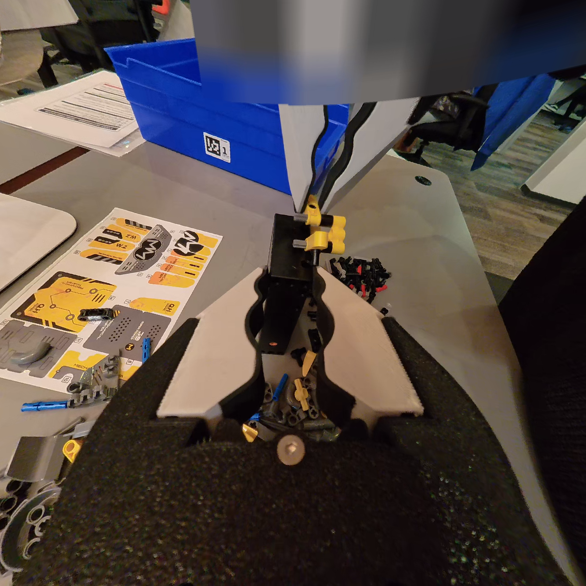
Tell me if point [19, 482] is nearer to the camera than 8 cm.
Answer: no
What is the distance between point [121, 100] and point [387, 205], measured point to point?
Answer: About 520 mm, straight-line.
